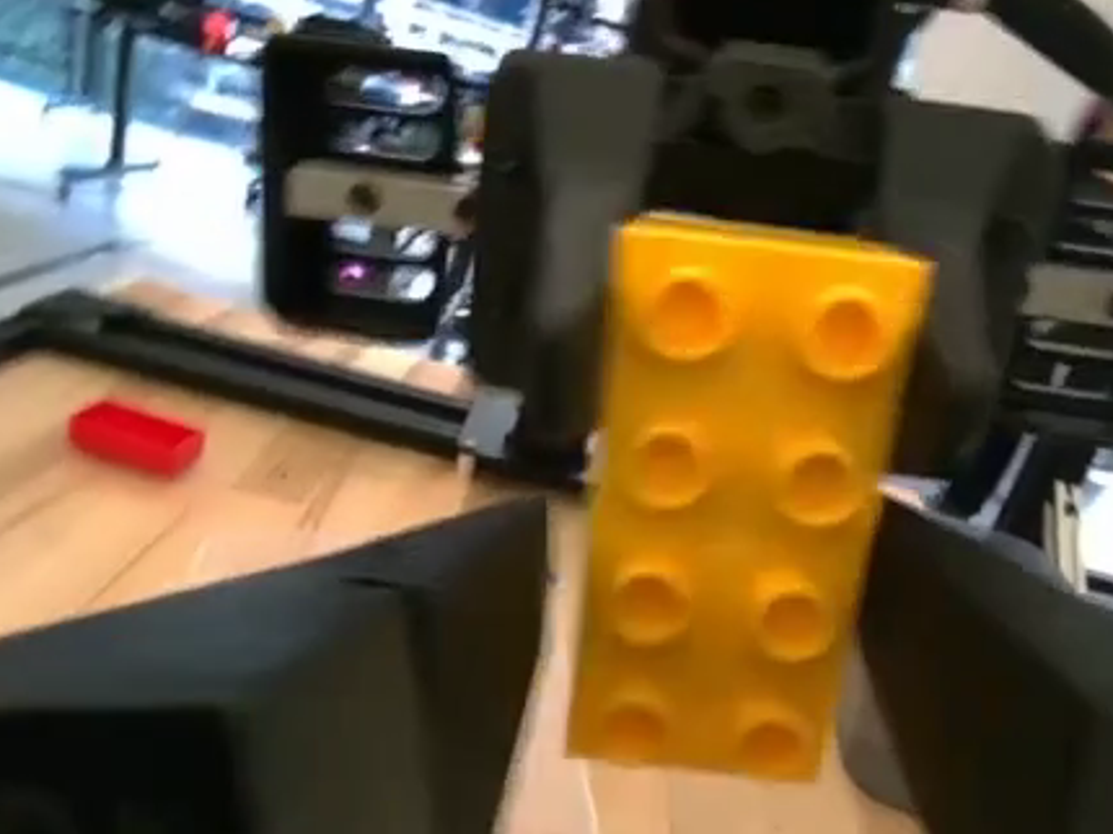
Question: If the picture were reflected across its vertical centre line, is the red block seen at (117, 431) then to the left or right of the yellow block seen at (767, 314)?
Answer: right

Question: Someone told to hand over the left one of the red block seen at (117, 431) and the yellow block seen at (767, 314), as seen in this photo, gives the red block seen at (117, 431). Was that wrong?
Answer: no

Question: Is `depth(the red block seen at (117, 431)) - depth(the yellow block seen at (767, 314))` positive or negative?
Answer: positive

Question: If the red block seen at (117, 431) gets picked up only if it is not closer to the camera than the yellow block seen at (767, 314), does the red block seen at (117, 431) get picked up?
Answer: yes

